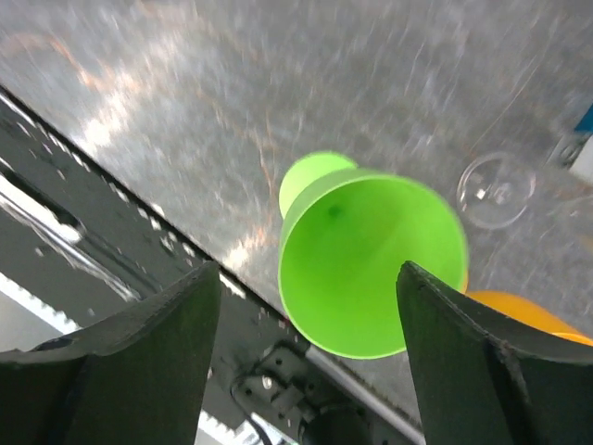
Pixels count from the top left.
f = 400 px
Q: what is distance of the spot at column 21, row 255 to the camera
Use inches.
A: Close to 12.7 in.
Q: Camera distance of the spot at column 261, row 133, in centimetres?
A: Around 31.4 cm.
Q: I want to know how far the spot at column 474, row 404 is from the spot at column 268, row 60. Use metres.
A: Best guess: 0.279 m.
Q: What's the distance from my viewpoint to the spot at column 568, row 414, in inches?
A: The spot at column 568, row 414 sits about 2.1 in away.
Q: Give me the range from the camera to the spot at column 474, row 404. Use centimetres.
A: That's 7.8 cm.
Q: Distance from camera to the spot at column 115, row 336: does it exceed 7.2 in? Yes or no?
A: No.
